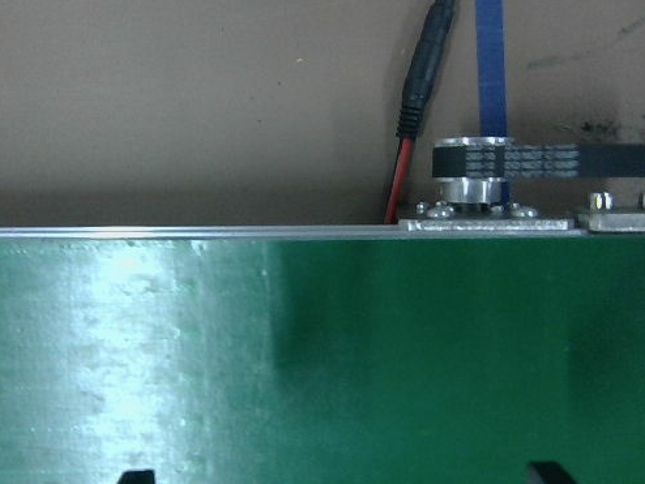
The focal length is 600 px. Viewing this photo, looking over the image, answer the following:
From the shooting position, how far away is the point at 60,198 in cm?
25.7

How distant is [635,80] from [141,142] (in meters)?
0.196

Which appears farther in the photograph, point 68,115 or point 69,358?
point 68,115

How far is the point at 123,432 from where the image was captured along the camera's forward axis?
19.6cm

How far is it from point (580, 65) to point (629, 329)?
0.357ft

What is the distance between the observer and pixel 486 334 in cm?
18.1

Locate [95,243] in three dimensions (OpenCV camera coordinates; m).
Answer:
(-0.072, 0.000, 0.188)

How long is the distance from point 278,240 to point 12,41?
0.161m

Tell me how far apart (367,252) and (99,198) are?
0.134m

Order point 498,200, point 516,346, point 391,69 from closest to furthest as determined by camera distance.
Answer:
point 516,346
point 498,200
point 391,69

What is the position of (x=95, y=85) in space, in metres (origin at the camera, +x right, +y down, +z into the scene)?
(-0.095, -0.066, 0.250)

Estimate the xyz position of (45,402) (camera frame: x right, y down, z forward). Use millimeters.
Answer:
(-93, 54, 197)

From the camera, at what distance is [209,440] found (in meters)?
0.193

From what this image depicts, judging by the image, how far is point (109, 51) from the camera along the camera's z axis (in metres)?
0.248

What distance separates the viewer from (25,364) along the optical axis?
0.644 ft

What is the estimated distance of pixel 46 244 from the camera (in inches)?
7.47

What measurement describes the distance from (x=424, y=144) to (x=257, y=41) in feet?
0.258

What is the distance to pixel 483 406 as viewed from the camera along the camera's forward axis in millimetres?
184

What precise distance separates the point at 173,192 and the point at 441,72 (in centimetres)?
11.9

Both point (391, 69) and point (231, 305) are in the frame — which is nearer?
point (231, 305)

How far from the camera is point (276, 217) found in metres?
0.251

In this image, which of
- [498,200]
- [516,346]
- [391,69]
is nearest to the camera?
[516,346]
